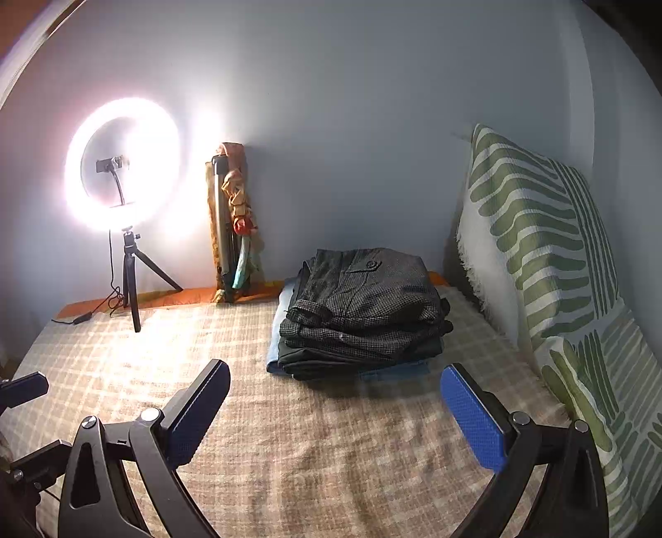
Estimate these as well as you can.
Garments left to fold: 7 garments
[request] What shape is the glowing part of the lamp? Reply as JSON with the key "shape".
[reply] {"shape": "ring"}
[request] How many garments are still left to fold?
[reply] There are 7 garments left to fold.
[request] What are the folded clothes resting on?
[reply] A checked, beige bed cover
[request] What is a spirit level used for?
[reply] A spirit level is used to check whether a surface is perfectly horizontal or vertical.
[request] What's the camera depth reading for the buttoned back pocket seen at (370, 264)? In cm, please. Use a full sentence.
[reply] Along the camera's viewing axis, the buttoned back pocket seen at (370, 264) is 43.4 cm out.
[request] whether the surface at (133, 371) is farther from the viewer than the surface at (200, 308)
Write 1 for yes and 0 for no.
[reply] 0
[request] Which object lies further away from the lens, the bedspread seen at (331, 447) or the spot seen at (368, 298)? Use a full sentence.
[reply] As for the bedspread seen at (331, 447) and the spot seen at (368, 298), the farther away is the spot seen at (368, 298).
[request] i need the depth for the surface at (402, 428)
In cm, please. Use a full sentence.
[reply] The surface at (402, 428) lies at roughly 27.7 cm from the camera.
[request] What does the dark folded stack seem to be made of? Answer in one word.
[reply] Fabric
